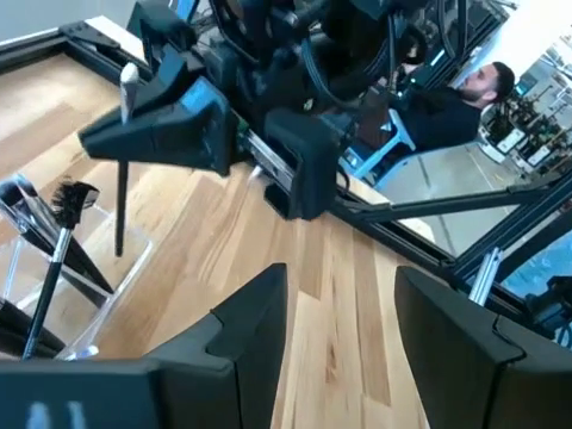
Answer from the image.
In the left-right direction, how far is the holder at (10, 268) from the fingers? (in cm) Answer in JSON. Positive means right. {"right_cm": -24.4}
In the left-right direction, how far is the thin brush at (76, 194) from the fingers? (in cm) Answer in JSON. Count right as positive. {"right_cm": -15.3}
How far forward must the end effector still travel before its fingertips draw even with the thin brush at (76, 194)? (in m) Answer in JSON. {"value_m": 0.125}
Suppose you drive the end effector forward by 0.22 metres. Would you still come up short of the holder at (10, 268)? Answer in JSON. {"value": false}
